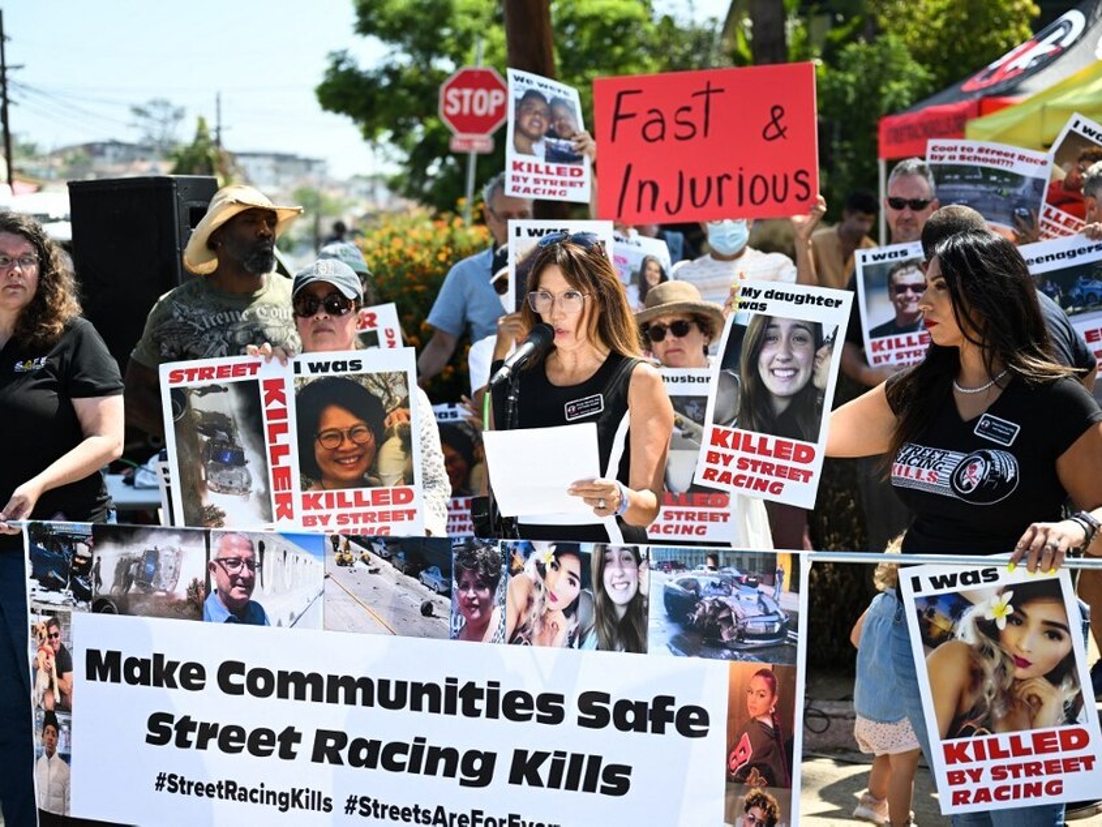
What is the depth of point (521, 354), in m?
3.88
